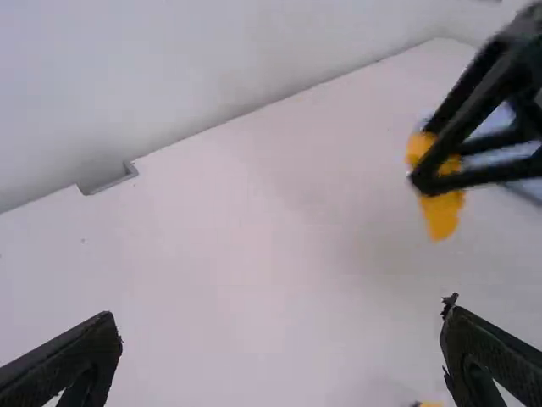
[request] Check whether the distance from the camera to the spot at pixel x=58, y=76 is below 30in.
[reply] Yes
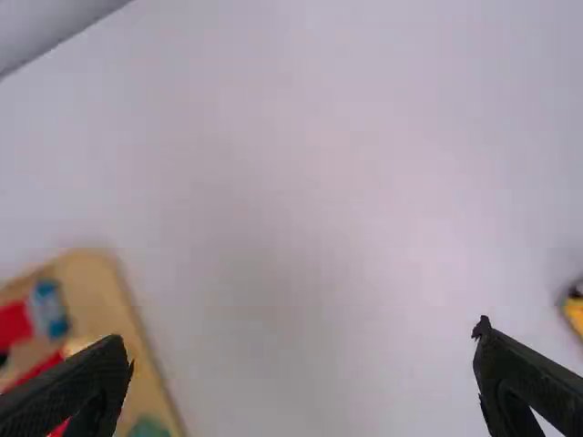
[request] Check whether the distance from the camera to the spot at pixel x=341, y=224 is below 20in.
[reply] Yes
